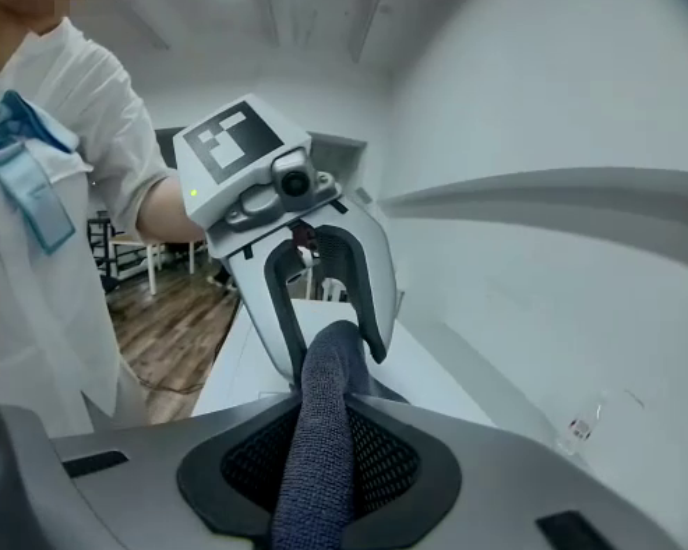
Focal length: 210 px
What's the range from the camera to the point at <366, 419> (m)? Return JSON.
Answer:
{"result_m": 0.077}
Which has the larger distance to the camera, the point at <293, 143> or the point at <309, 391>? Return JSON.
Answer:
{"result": "point at <293, 143>"}
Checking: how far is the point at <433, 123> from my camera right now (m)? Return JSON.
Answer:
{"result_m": 1.218}
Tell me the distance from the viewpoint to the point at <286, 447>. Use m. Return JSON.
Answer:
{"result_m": 0.079}
